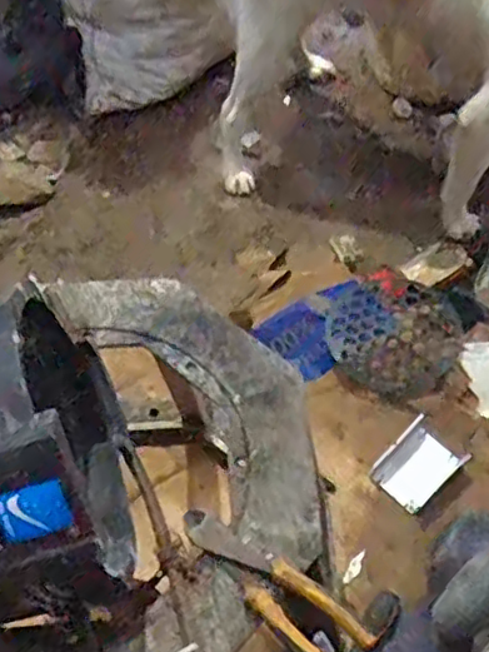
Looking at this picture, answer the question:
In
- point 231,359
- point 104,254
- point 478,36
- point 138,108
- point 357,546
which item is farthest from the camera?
point 138,108

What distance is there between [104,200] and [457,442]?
0.722m

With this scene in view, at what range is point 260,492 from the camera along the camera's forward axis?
607mm

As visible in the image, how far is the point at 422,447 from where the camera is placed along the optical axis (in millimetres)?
990

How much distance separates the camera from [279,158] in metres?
1.338

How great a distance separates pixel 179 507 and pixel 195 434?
0.102 m

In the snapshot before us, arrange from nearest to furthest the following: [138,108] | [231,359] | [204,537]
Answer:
[204,537] < [231,359] < [138,108]

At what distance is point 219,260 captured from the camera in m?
1.236

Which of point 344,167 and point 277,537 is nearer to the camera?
point 277,537

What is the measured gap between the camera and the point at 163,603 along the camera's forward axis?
0.551 meters

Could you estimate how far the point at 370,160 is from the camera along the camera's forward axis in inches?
51.96

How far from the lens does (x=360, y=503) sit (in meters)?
0.957

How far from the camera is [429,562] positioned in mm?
897

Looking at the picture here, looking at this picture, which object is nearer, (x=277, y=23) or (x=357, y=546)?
(x=357, y=546)

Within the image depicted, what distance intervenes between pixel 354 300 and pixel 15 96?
775 mm

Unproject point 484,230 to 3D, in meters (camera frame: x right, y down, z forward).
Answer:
(0.392, -0.153, 1.218)

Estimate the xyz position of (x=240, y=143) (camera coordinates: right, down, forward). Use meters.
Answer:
(-0.006, -0.310, 1.313)

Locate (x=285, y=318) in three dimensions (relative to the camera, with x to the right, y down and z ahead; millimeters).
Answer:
(58, -9, 1039)

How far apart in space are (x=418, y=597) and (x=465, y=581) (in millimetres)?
684

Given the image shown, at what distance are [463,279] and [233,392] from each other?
1.863 ft

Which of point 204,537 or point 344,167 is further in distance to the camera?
point 344,167

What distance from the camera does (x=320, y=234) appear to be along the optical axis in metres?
1.234

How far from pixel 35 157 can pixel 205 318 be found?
2.704ft
